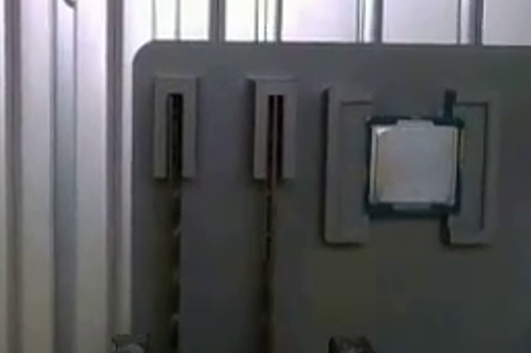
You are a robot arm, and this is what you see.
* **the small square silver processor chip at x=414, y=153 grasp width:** 3.2 centimetres
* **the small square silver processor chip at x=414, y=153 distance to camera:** 30.2 centimetres
